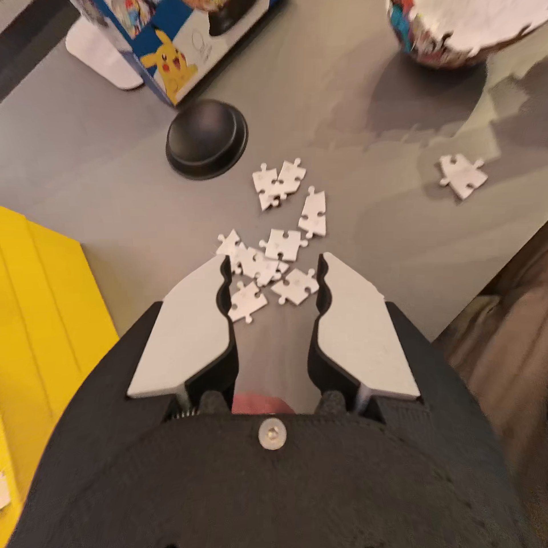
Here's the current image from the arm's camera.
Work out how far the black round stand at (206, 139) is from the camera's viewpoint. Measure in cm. Around 22.7 cm.
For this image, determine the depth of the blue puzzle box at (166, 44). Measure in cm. Around 20.9 cm.
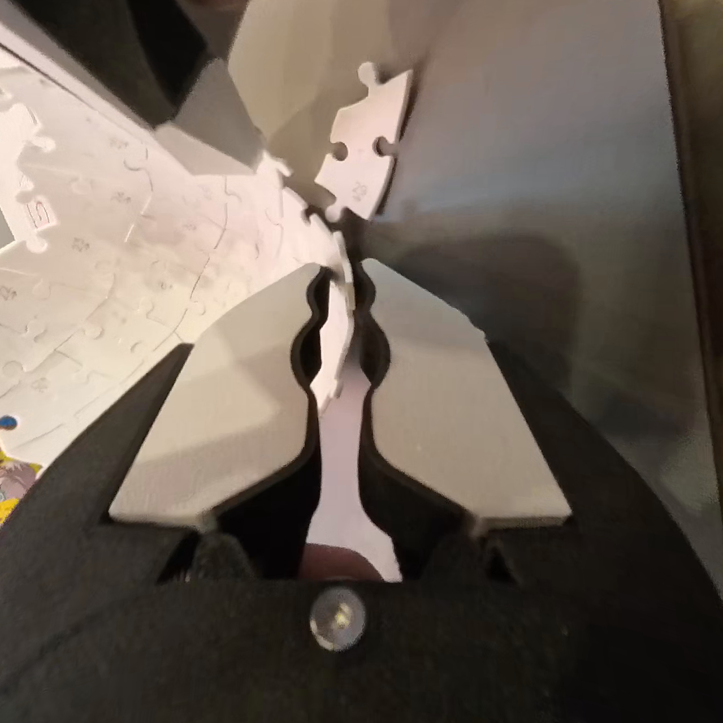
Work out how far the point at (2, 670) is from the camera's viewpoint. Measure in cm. Around 5.1 cm.
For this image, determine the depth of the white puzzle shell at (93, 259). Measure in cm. Around 15.7 cm.
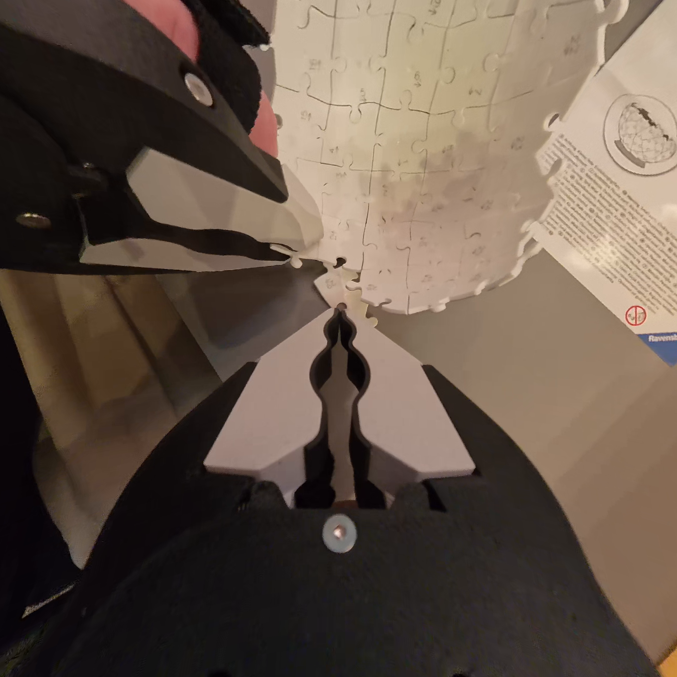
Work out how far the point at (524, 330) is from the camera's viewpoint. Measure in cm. Around 16.3 cm.
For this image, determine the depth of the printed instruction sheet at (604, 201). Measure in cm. Around 16.5 cm.
